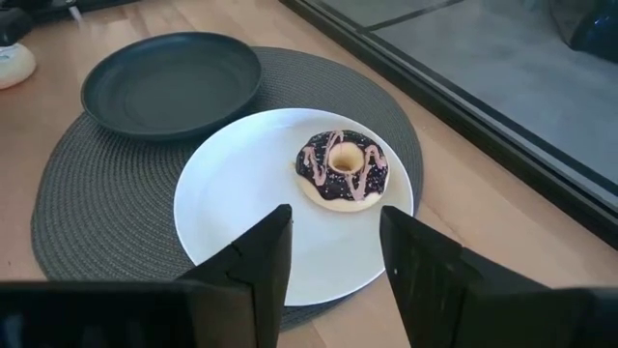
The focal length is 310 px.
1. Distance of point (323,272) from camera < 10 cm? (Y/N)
N.
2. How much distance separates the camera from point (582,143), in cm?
128.8 cm.
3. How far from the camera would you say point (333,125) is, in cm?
The depth is 31.0 cm.
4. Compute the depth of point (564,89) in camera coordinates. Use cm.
Point (564,89) sits about 150.5 cm away.
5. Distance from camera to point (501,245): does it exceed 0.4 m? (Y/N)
N.
